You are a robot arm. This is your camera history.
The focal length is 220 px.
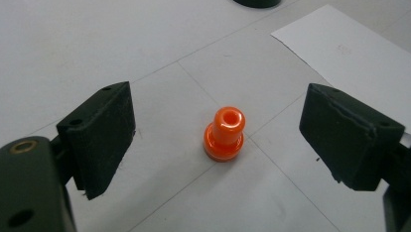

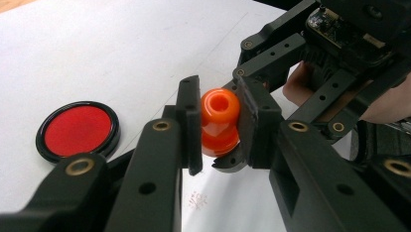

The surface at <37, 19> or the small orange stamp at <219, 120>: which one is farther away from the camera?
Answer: The surface at <37, 19>
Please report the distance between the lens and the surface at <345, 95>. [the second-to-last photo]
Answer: About 84 millimeters
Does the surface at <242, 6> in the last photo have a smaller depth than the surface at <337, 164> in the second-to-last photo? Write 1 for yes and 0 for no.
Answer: 0
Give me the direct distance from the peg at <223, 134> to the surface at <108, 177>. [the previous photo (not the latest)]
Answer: About 64 millimeters
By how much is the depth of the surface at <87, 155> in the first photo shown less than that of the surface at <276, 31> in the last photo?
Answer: 73 millimeters
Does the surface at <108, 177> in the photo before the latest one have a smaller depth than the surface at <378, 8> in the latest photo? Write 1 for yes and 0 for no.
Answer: 1
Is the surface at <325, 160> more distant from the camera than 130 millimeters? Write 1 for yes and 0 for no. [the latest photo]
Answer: 0
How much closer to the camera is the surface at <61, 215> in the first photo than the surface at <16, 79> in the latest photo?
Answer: 192 millimeters
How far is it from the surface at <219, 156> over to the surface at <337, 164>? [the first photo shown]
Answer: About 68 millimeters
